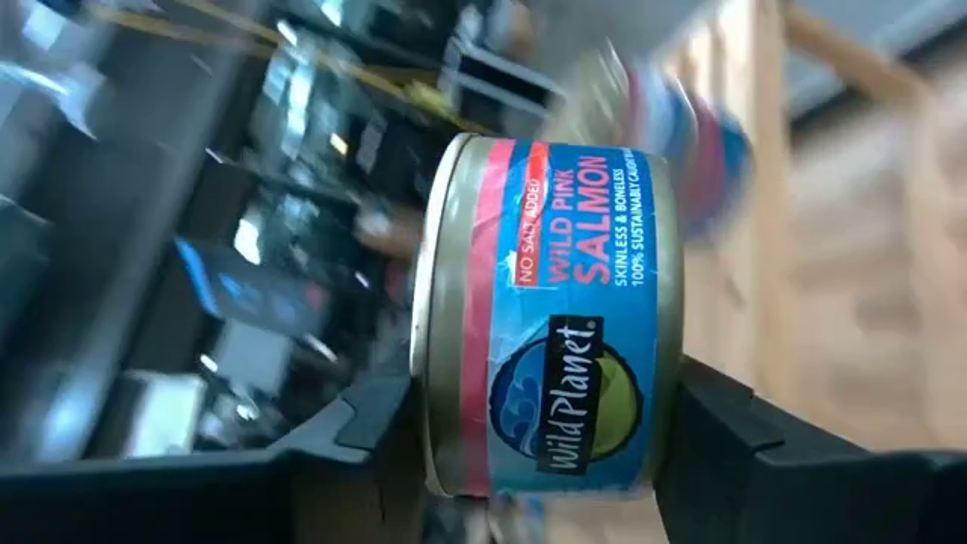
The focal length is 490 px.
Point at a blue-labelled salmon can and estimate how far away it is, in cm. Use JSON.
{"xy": [546, 355], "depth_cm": 7.7}
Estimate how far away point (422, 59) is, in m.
3.599
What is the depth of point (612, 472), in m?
0.084
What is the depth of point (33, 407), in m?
2.662
